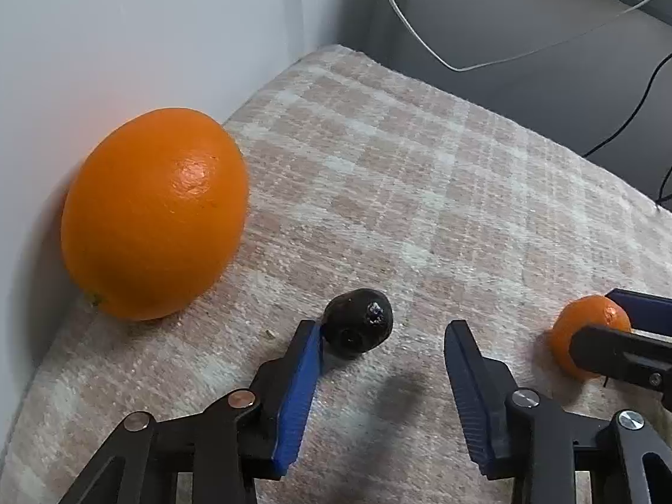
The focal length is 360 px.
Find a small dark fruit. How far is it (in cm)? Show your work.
Position in the image: (358, 321)
Edges: (324, 338), (390, 305)
Apparent size = sqrt((390 - 324)^2 + (338 - 305)^2) = 74 px
Actual size: about 2.5 cm
Distance = focal length * actual size / apparent size = 360 * 2.5 / 74 = 12.2 cm
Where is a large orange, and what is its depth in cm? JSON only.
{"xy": [154, 213], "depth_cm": 8.5}
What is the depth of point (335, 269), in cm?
14.4
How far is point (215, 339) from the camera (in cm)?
11.3
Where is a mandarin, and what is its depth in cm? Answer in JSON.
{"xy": [569, 328], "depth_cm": 13.4}
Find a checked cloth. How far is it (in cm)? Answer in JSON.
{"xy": [450, 198], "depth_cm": 18.6}
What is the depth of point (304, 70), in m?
0.23
